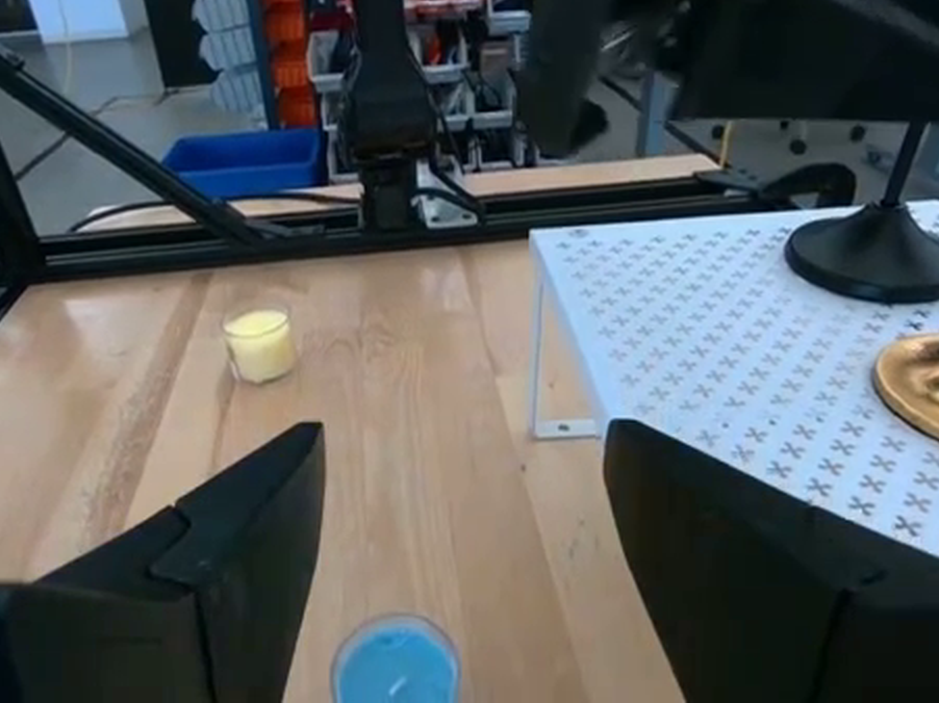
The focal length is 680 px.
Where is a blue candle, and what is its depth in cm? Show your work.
Position in the image: (398, 664)
Endpoints: (336, 659), (454, 659)
Apparent span = 454 - 336 = 118 px
True span ≈ 4.8 cm
Depth = focal length × true span / apparent span = 680 × 4.8 / 118 = 27.7 cm
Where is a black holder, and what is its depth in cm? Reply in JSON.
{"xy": [869, 256], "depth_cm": 28.5}
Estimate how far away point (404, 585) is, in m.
0.343
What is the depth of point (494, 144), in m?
2.379
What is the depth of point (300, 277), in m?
0.635
